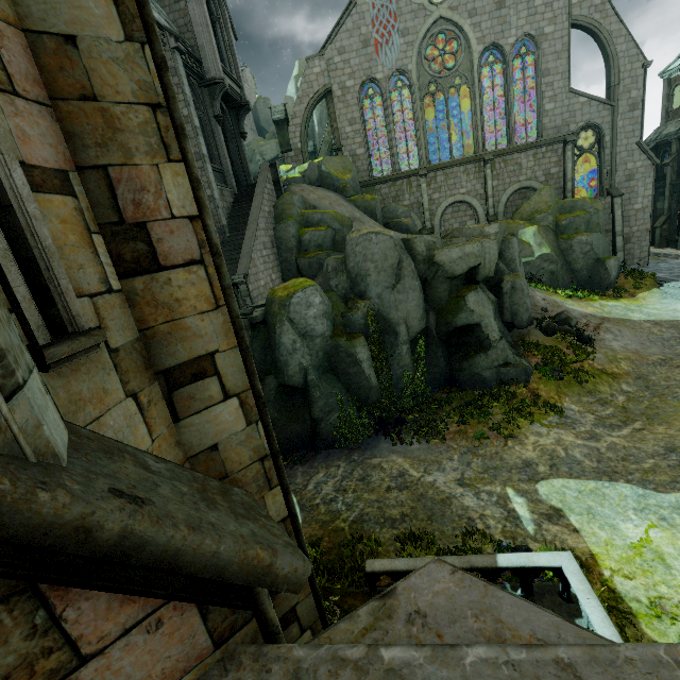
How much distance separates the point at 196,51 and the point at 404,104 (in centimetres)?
4767

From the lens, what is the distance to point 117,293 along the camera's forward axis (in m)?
2.91

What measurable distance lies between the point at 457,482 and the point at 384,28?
3028cm

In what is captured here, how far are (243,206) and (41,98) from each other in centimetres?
1868

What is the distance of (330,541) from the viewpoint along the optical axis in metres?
9.47

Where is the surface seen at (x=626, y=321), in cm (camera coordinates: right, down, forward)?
(1636, -106, 1942)

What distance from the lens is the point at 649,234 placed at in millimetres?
26500

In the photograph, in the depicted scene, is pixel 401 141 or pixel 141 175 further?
pixel 401 141

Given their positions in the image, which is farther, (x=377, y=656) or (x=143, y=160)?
(x=143, y=160)

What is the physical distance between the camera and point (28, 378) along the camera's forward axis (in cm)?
145

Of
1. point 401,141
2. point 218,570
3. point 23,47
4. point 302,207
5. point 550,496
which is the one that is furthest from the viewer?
point 401,141

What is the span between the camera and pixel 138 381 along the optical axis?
300 centimetres

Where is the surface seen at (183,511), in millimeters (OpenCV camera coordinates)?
(-780, 854, 1692)

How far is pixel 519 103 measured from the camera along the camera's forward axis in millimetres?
30062

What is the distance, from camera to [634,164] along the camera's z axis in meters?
25.3

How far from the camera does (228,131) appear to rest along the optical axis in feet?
74.4

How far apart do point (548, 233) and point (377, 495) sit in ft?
73.1

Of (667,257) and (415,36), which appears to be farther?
(667,257)

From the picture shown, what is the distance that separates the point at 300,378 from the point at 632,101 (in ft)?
101

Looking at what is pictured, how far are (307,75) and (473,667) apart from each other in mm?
32626

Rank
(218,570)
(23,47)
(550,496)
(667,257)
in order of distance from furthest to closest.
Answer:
(667,257) > (550,496) > (23,47) > (218,570)

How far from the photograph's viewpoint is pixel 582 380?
1491cm

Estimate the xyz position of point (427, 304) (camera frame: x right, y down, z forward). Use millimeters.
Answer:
(4149, -1685, 16094)
